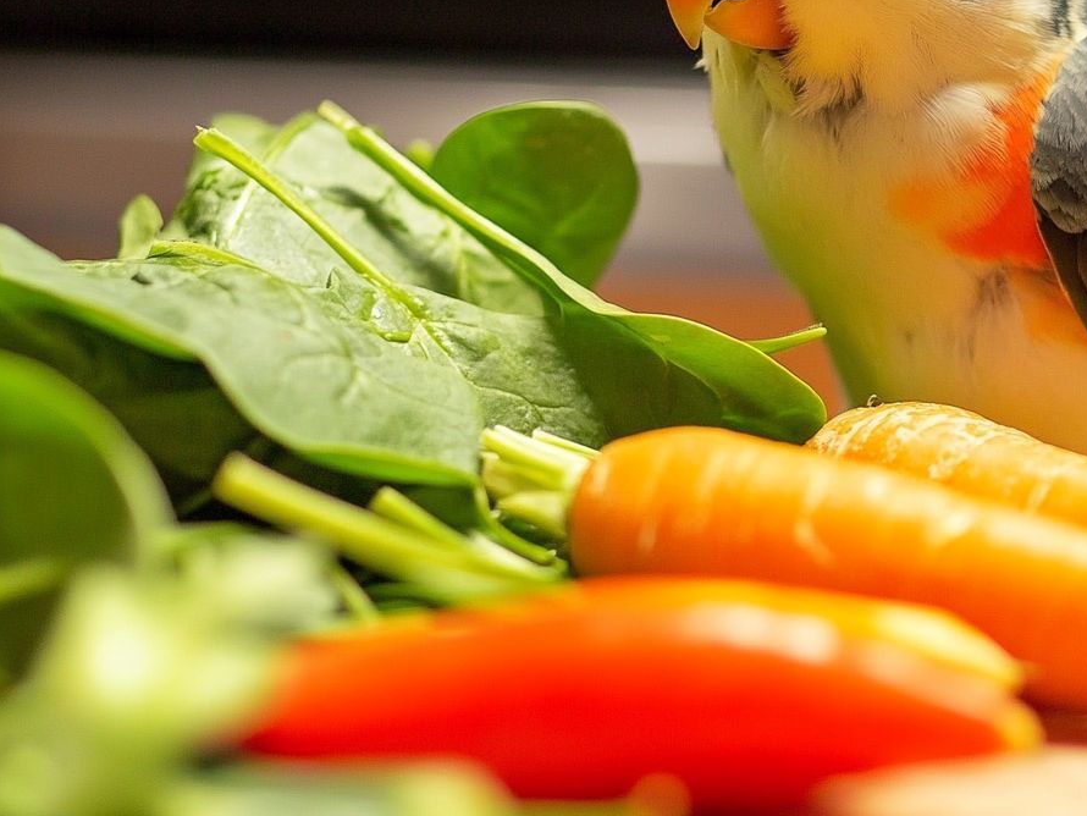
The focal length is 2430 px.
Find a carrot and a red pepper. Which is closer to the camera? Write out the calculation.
Carrot: pixel (948, 564), depth: about 25.8 cm
Red pepper: pixel (640, 693), depth: about 22.8 cm
Comparison: 22.8 < 25.8
Closer to the camera: red pepper
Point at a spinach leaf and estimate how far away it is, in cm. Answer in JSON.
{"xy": [326, 354], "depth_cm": 26.4}
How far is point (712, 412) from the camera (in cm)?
29.7
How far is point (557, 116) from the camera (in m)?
0.324
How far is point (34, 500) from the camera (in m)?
0.237
